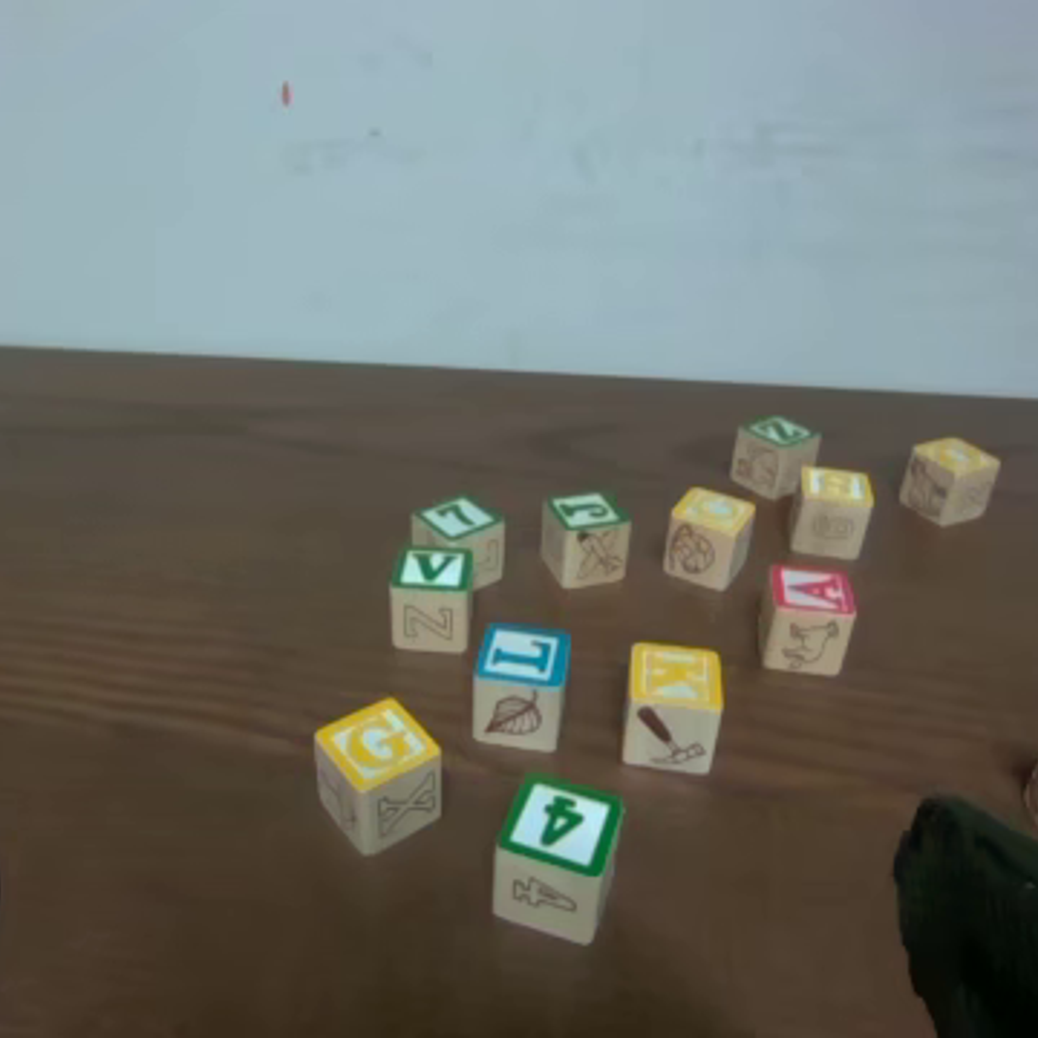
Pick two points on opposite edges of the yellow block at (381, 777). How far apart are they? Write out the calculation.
True size ~ 4.2 cm
Endpoints: (349, 712), (409, 833)
Apparent size = sqrt((409 - 349)**2 + (833 - 712)**2) = 135 px
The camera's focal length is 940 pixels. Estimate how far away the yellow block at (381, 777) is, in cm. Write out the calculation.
Depth = focal length * true size / apparent size = 940 * 4.2 / 135 = 29.2 cm
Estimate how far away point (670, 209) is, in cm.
55.6
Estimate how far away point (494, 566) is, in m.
0.410
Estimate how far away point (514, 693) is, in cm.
31.6
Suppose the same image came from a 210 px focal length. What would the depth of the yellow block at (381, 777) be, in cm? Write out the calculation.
Depth = focal length * true size / apparent size = 210 * 4.2 / 135 = 6.5 cm
